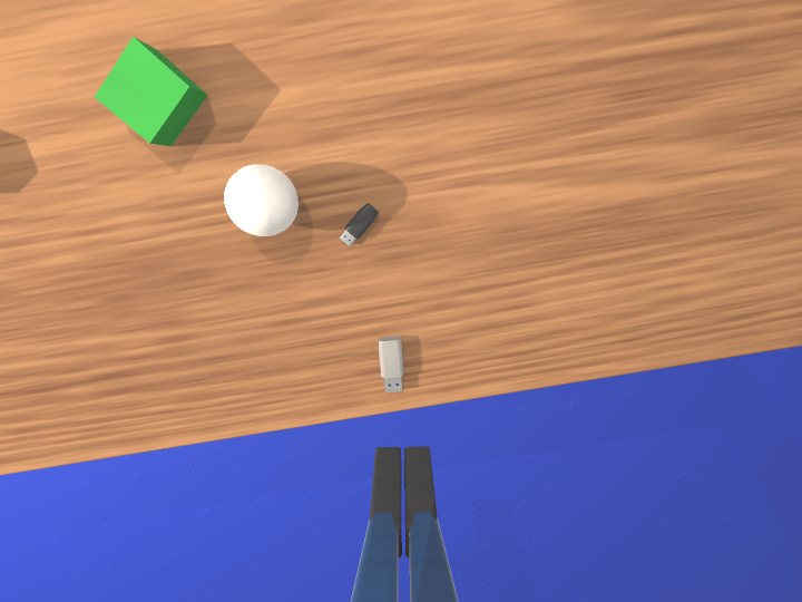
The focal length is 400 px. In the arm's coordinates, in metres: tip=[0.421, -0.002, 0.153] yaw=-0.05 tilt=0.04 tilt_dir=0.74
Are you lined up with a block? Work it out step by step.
Block: pixel (150, 94)
Going straight down, the gripper lands at: (394, 299)
Error right in the picture ≈ -0.126 m
Error up in the picture ≈ 0.122 m
Picture right, in the arm's axes = (cos(yaw), sin(yaw)) = (cos(-0.05), sin(-0.05)) = (0.999, -0.050)
Picture up, in the arm's axes = (-sin(yaw), cos(yaw)) = (0.050, 0.999)
Move = error right × picture right + error up × picture up = -0.126 × (0.999, -0.050) + 0.122 × (0.050, 0.999) = (-0.120, 0.128) m
New position = tip + move = (0.421, -0.002) + (-0.120, 0.128) = (0.301, 0.126) m
Distance to move = √((-0.120)² + 0.128²) = 0.175 m
Lined up (within 0.02 m)? 0.175 ≥ 0.02, so no
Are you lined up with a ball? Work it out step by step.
Ball: pixel (261, 200)
Going straight down, the gripper lands at: (394, 299)
Error right in the picture ≈ -0.070 m
Error up in the picture ≈ 0.069 m
Picture right, in the arm's axes = (cos(yaw), sin(yaw)) = (cos(-0.05), sin(-0.05)) = (0.999, -0.050)
Picture up, in the arm's axes = (-sin(yaw), cos(yaw)) = (0.050, 0.999)
Move = error right × picture right + error up × picture up = -0.070 × (0.999, -0.050) + 0.069 × (0.050, 0.999) = (-0.066, 0.072) m
New position = tip + move = (0.421, -0.002) + (-0.066, 0.072) = (0.355, 0.070) m
Distance to move = √((-0.066)² + 0.072²) = 0.098 m
Lined up (within 0.02 m)? 0.098 ≥ 0.02, so no
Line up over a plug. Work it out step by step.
Plug: pixel (391, 362)
Going straight down, the gripper lands at: (394, 299)
Error right in the picture ≈ -0.004 m
Error up in the picture ≈ -0.042 m
Picture right, in the arm's axes = (cos(yaw), sin(yaw)) = (cos(-0.05), sin(-0.05)) = (0.999, -0.050)
Picture up, in the arm's axes = (-sin(yaw), cos(yaw)) = (0.050, 0.999)
Move = error right × picture right + error up × picture up = -0.004 × (0.999, -0.050) + (-0.042) × (0.050, 0.999) = (-0.006, -0.042) m
New position = tip + move = (0.421, -0.002) + (-0.006, -0.042) = (0.415, -0.044) m
Distance to move = √((-0.006)² + (-0.042)²) = 0.042 m
Already lined up (within 0.02 m)? 0.042 ≥ 0.02, so no
